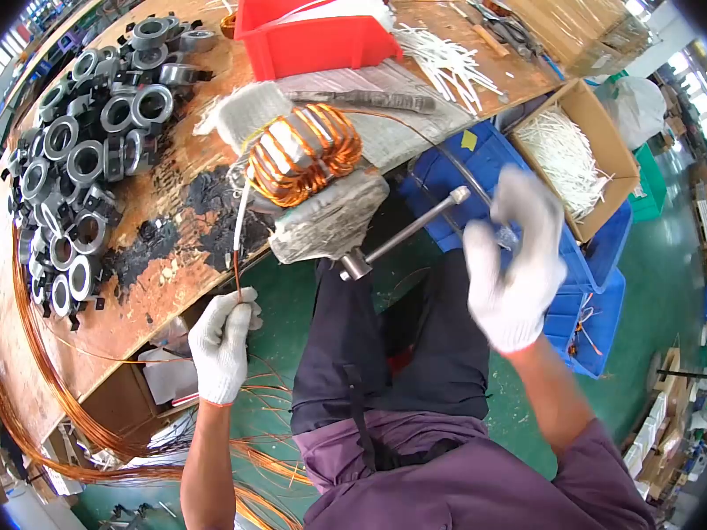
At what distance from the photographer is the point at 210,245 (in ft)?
1.04

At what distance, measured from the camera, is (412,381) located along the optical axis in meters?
0.47

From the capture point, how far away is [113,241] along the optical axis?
300mm

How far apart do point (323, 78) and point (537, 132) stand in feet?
1.88

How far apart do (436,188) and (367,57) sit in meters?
0.58

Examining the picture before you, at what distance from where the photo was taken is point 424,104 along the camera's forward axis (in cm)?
34.3

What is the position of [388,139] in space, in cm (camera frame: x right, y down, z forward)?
(4.9, -17.7, 35.3)

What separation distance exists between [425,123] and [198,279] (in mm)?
390

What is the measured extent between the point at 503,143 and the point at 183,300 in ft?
2.13

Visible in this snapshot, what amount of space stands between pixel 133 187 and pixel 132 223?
0.06 metres

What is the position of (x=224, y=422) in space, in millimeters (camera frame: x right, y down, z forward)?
(-166, 202, 279)

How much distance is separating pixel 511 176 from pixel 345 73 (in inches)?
13.48

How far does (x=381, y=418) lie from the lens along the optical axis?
0.43m

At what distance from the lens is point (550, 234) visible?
16.0cm

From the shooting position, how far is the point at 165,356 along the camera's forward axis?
72.6cm

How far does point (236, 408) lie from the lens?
3.231 ft

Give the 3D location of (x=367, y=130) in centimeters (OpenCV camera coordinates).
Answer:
(2.0, -19.1, 35.3)

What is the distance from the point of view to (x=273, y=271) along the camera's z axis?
3.942 ft
